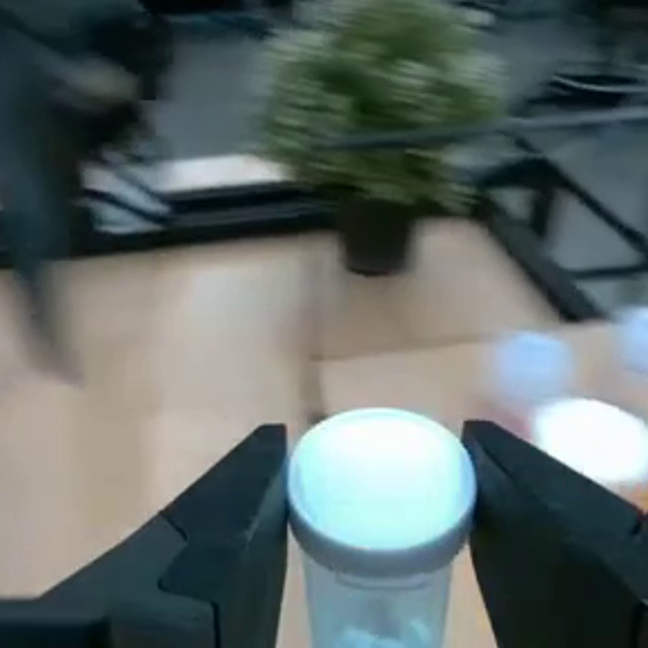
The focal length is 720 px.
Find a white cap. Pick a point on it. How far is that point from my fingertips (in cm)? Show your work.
Where the fingertips would meet: pixel (371, 448), depth ≈ 10.9 cm
White cap: pixel (379, 464), depth ≈ 10.0 cm
Forward = object depth - fingertip depth = 10.0 - 10.9 = -0.9 cm
Right of the fingertips ≈ 0.0 cm
Down from the fingertips ≈ 0.1 cm
Straight-line distance = √(forward² + right² + down²) = √((-0.9)² + 0.0² + 0.1²) = 0.9 cm
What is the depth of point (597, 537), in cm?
6.8
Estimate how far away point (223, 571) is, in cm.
6.3
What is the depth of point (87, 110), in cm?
20.6
